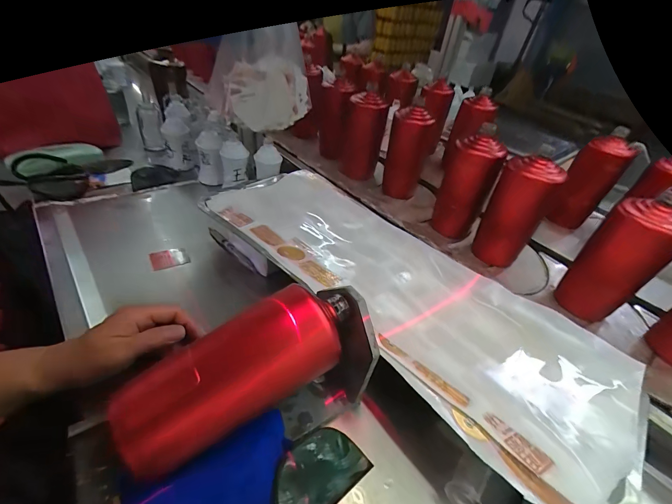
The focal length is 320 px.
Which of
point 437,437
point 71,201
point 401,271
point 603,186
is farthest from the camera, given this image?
point 603,186

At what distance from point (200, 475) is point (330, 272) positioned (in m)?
0.26

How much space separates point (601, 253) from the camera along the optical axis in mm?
434

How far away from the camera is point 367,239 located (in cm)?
49.6

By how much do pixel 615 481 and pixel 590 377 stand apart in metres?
0.10

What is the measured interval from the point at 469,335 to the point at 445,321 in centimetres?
3.2

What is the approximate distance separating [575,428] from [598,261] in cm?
24.3

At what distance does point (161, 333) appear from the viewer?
0.32 metres

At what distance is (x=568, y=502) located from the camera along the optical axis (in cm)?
24.4

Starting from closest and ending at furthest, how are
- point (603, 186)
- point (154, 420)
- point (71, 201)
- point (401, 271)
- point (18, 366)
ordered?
point (154, 420) → point (18, 366) → point (401, 271) → point (71, 201) → point (603, 186)

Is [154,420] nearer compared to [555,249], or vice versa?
[154,420]

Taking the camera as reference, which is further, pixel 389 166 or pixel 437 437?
pixel 389 166

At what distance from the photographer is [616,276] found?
0.43m

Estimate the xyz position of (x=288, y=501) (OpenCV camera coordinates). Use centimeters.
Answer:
(-3.9, 20.8, 26.3)

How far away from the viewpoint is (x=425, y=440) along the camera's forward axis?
34.1 centimetres

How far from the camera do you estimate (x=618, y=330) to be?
469 mm

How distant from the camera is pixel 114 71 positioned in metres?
0.91

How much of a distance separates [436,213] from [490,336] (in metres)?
0.29

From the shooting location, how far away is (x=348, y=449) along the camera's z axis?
305 mm

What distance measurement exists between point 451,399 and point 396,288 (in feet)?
0.51

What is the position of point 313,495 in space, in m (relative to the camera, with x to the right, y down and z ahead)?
(-0.019, 0.210, 0.273)

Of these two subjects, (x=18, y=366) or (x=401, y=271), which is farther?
(x=401, y=271)

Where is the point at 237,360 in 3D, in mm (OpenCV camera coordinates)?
(-77, 85, 248)
